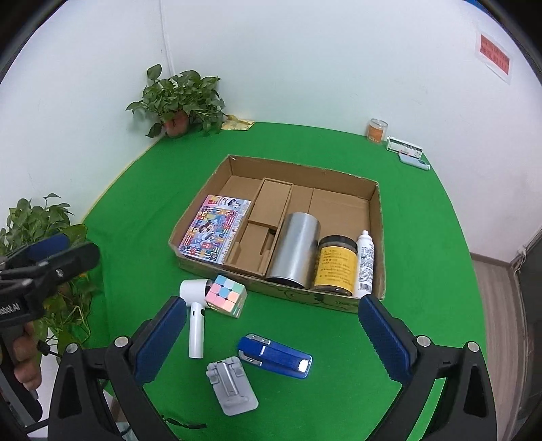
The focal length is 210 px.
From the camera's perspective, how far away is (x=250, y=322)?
334 millimetres

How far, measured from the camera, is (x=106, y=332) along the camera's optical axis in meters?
0.299

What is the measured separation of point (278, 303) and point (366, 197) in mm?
347

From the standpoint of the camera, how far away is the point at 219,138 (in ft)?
2.447

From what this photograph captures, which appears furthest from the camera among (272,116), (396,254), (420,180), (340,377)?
(272,116)

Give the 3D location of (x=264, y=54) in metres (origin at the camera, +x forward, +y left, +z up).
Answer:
(0.609, 0.022, 0.713)

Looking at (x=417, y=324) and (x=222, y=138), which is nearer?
(x=417, y=324)

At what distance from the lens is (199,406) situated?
0.237 meters

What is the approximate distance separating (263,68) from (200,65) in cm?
30.1

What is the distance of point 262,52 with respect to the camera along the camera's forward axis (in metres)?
0.606

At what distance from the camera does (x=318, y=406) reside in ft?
0.779

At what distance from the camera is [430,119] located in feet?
1.927

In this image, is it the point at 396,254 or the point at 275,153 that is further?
the point at 275,153

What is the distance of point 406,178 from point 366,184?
0.871ft

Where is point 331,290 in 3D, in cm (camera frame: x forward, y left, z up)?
(32.3, -10.1, -9.4)

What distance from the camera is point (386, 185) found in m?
0.557

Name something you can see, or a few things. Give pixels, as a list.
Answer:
- cardboard box (380, 237)

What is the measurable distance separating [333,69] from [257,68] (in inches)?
12.03
